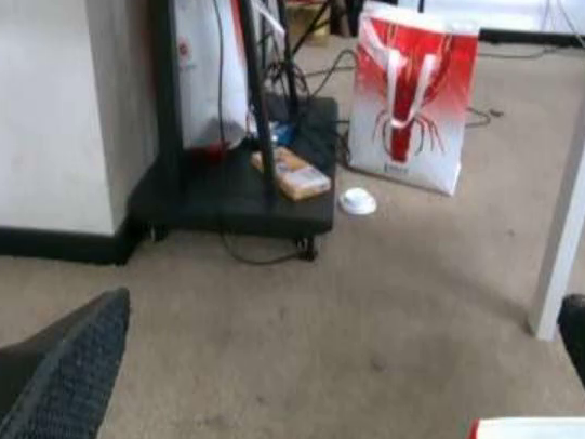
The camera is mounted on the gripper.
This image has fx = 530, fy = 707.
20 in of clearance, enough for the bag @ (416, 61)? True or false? true
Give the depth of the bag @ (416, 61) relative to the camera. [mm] Estimated at 1225 mm.
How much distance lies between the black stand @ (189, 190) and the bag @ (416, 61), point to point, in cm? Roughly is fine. About 58 cm apart.
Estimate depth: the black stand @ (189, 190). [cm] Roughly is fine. Depth: 108 cm.
